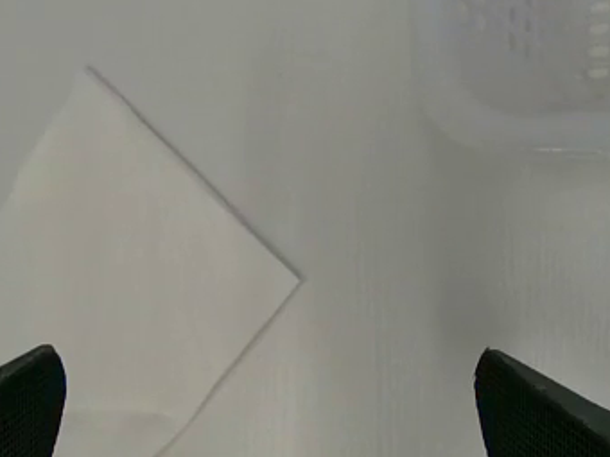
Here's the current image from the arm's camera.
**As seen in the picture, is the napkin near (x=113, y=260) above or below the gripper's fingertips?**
above

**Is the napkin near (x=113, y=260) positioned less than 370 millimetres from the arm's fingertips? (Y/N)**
Y

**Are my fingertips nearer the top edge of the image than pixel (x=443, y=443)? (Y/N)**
Y

